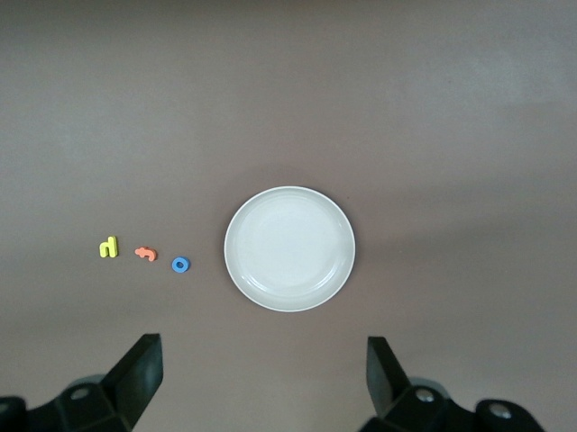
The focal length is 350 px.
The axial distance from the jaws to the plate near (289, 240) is 38 centimetres.
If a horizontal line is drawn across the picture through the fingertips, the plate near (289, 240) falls above it.
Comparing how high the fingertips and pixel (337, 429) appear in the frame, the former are higher.
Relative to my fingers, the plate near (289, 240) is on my right.
